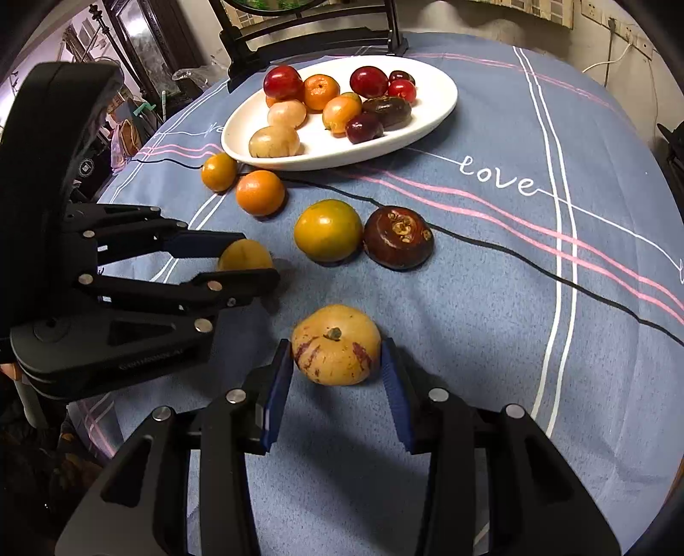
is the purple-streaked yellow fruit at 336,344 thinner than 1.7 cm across no
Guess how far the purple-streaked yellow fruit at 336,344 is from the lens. 10.8 cm
